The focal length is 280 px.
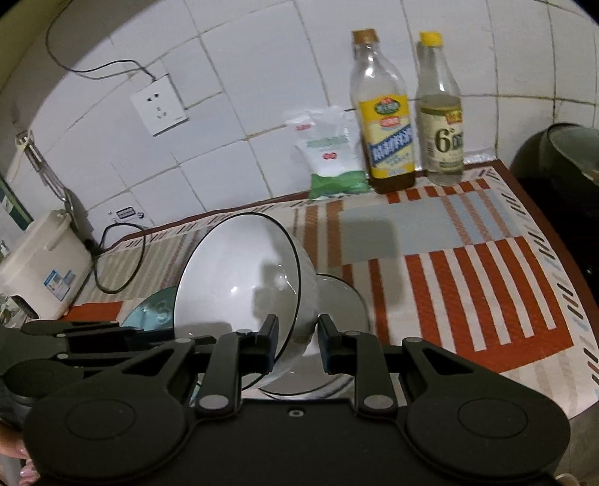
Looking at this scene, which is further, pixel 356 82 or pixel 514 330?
pixel 356 82

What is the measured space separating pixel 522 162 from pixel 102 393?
64.5 cm

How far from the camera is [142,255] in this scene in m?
0.54

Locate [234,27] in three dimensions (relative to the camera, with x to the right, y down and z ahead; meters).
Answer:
(-0.091, -0.346, 0.302)

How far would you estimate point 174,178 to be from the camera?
0.51 m

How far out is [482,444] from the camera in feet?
0.12

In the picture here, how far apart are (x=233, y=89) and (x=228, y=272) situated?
0.34m

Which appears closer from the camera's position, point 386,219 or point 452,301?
point 452,301

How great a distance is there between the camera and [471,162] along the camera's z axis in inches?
16.62

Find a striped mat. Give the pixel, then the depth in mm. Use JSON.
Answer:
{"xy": [468, 284], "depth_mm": 280}

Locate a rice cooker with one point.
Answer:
(41, 262)

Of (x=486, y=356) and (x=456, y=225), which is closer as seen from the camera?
(x=486, y=356)

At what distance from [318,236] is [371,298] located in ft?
0.46

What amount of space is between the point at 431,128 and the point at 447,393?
406 millimetres

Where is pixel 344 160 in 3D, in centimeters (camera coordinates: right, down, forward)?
(7.7, -15.7, 41.8)

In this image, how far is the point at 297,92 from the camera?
15.11 inches

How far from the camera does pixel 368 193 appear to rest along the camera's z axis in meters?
0.45

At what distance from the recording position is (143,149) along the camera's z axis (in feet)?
1.51

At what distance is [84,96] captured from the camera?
358 mm
